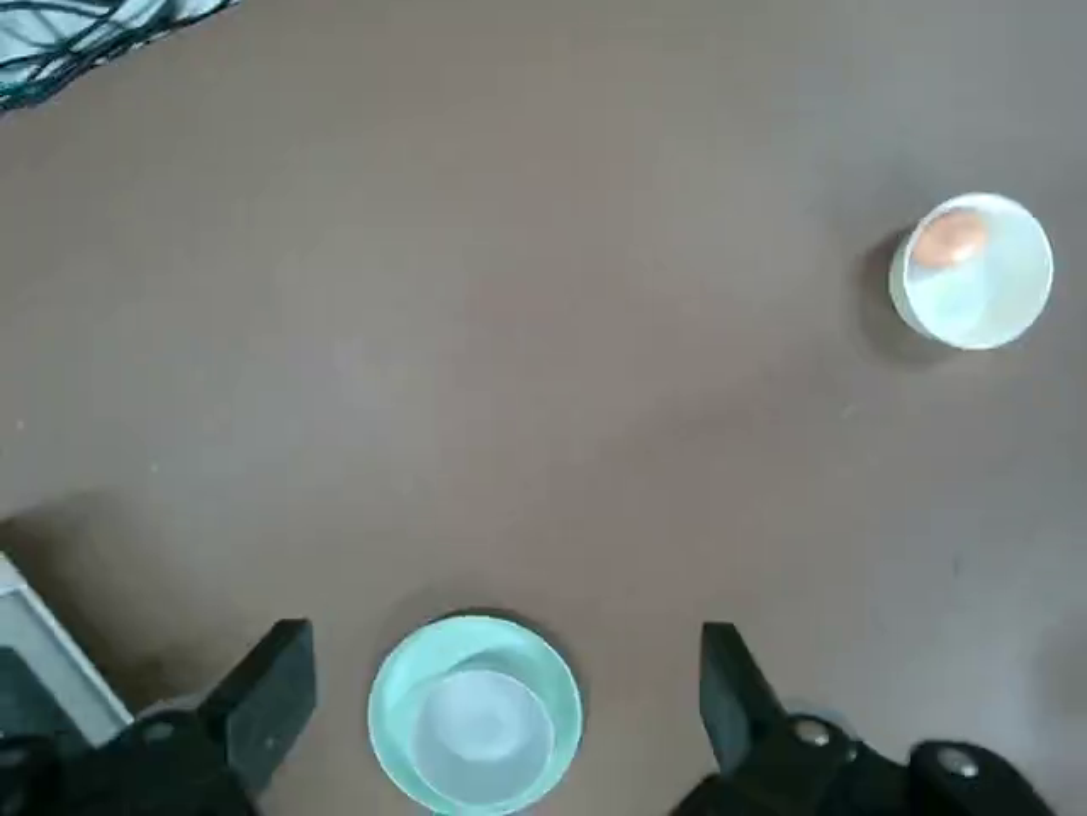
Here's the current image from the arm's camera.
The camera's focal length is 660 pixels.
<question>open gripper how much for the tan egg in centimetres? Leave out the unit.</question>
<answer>4</answer>
